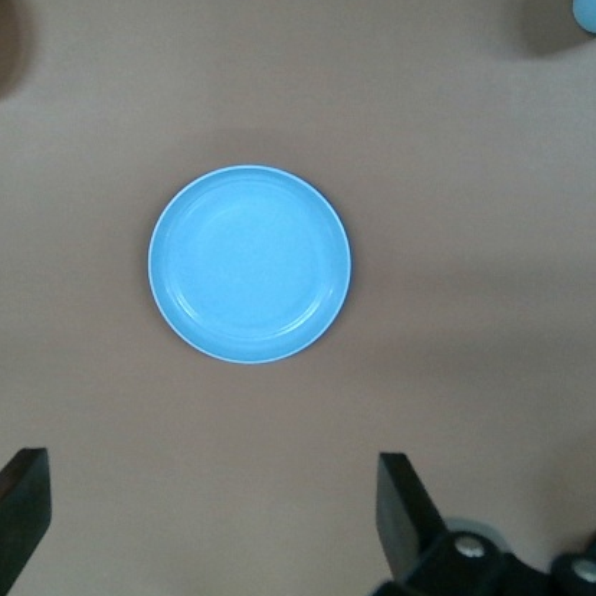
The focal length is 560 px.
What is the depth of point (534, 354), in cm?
57.7
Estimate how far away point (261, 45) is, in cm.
52.8
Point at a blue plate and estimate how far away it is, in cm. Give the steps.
Location: (249, 254)
Edge pixels: (178, 193), (319, 334)
Span in the image = √((319 − 178)² + (334 − 193)²) = 199 px
Real span ≈ 19.7 cm
Depth = focal length × real span / span in the image = 560 × 19.7 / 199 = 55.4 cm
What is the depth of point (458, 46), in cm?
52.2
